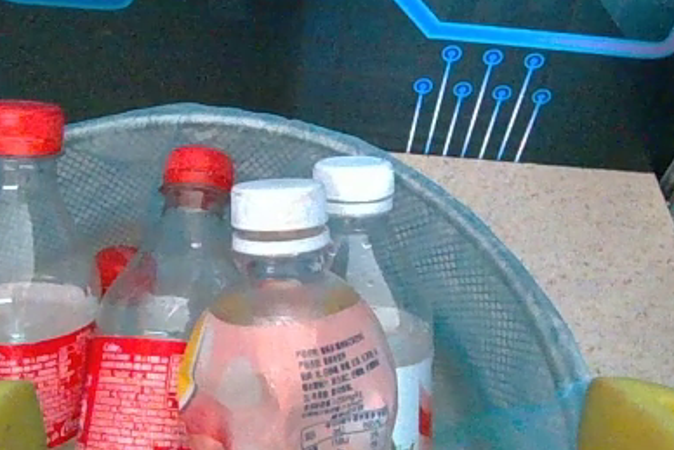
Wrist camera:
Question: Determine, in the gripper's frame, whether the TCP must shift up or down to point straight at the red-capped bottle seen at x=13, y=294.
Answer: Go down.

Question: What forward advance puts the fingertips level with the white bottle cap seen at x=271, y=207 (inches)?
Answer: That'd be 4.1 in.

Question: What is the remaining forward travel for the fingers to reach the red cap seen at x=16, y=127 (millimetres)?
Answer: Still 158 mm.

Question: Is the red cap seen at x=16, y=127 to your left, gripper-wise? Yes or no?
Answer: yes

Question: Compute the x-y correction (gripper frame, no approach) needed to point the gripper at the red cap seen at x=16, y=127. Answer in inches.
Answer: It's 4.1 in left and 1.0 in down.

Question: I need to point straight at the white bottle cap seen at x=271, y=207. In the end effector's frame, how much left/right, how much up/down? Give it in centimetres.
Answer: Go 1.0 cm left and 2.8 cm down.

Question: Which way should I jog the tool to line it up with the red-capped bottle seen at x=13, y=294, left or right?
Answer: Left.

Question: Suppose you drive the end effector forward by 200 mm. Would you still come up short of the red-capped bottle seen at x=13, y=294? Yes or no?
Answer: no

